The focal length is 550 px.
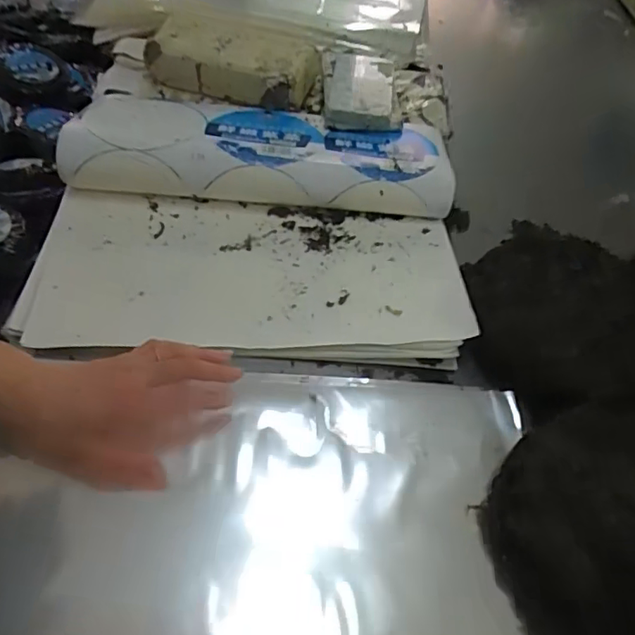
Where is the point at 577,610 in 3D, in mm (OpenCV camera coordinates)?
(185, 209, 389)

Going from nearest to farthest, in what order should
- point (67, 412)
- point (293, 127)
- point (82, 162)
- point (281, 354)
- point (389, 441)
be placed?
point (67, 412), point (389, 441), point (281, 354), point (82, 162), point (293, 127)

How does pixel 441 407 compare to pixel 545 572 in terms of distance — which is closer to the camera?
pixel 545 572

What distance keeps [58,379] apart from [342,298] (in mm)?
275

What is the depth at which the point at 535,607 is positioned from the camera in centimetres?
40.3

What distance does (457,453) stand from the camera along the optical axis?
46.4 cm

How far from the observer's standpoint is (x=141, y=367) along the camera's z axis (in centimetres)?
42.6

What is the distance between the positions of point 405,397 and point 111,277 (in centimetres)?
31.4

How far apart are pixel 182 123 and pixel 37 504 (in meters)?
0.439

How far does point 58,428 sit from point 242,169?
328mm

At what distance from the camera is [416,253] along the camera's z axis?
60.8 cm

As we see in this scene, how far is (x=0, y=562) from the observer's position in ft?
1.814

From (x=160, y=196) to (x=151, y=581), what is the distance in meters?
0.411

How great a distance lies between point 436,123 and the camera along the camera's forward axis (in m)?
0.738

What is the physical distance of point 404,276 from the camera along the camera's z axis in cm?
58.1

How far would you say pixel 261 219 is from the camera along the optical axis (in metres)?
0.618

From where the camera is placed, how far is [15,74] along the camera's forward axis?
140.6cm

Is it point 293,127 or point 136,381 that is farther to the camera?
point 293,127

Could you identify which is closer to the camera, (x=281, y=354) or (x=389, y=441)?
(x=389, y=441)

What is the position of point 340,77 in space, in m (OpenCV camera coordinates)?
(0.030, -0.319, 0.723)

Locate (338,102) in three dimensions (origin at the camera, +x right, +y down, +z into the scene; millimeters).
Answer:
(25, -257, 652)

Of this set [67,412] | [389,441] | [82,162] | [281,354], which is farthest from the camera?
[82,162]

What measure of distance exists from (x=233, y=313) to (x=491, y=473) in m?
0.278
